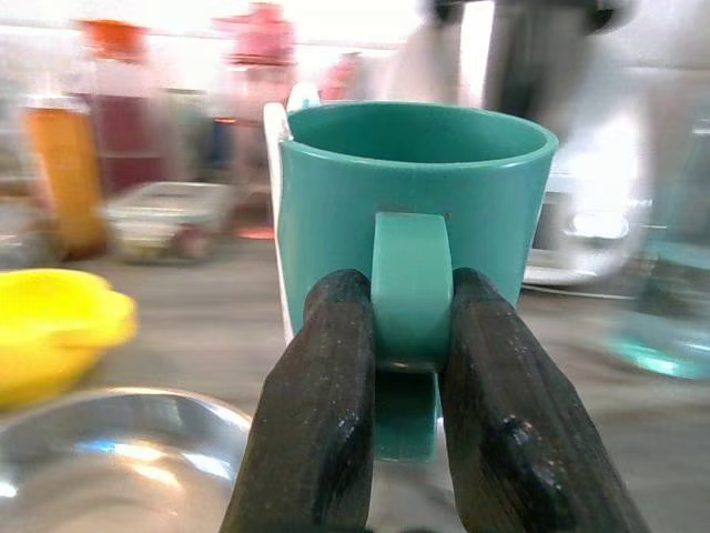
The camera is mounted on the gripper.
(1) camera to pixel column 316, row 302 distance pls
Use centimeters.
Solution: 8.1
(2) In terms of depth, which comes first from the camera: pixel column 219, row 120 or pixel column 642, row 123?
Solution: pixel column 642, row 123
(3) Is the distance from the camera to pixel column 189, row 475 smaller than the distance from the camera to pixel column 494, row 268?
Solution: Nope.
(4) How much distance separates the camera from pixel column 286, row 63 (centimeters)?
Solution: 52.0
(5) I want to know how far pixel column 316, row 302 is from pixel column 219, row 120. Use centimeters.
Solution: 63.2
